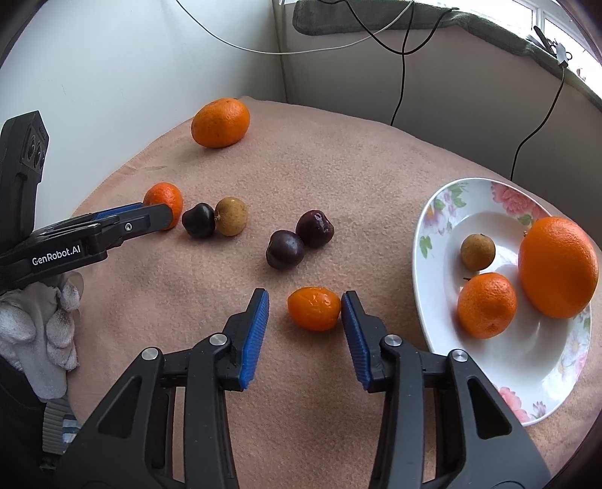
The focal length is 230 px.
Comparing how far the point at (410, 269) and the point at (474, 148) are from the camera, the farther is the point at (474, 148).
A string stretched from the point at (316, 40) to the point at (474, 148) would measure 34.9 centimeters.
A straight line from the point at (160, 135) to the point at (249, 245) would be 27.9 centimeters long.
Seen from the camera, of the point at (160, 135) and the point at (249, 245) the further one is the point at (160, 135).
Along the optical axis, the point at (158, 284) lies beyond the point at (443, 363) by 8.2 centimeters.
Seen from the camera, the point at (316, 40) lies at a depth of 32.4 centimeters.
